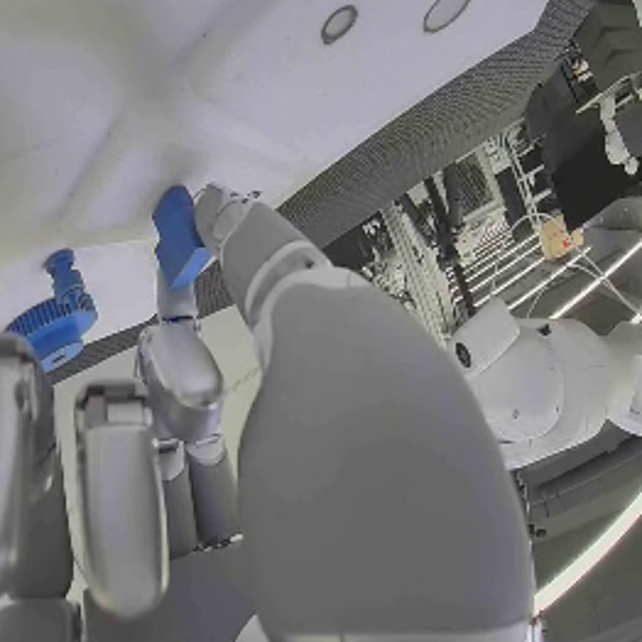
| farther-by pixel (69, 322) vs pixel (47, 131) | 3.0 inches |
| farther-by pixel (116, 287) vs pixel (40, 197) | 3.9 inches |
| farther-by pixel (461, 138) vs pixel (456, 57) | 9.1 inches |
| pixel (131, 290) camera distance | 7.5 inches |
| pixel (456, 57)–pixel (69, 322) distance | 8.9 inches |
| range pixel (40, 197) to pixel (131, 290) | 5.0 inches |
